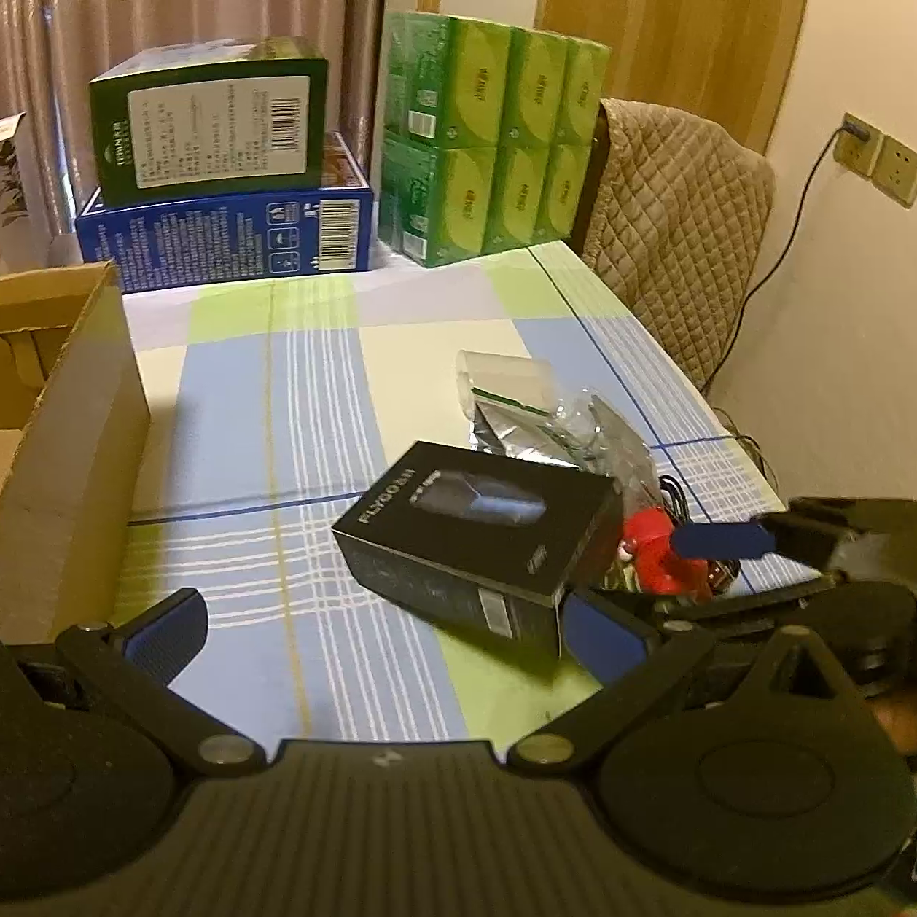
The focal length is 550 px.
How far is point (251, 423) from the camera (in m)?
0.37
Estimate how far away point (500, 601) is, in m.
0.23
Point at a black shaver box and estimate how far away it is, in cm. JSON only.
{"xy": [467, 538], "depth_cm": 24.7}
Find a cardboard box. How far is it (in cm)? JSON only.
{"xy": [216, 116], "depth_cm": 36.8}
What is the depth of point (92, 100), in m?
0.32
